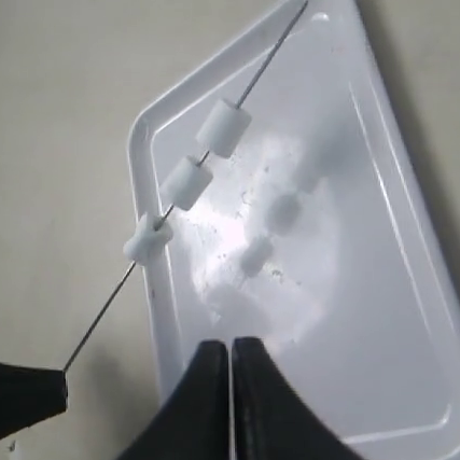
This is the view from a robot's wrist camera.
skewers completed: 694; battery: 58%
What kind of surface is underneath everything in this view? It is a plain, light beige or greyish surface.
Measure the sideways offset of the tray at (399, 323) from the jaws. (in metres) Taken left-right from the claw, the tray at (399, 323) is located 0.082 metres to the right.
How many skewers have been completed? 694 skewers
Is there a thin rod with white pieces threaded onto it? Yes, a thin rod runs through several white pieces.
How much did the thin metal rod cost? The photo can't show what the rod cost.
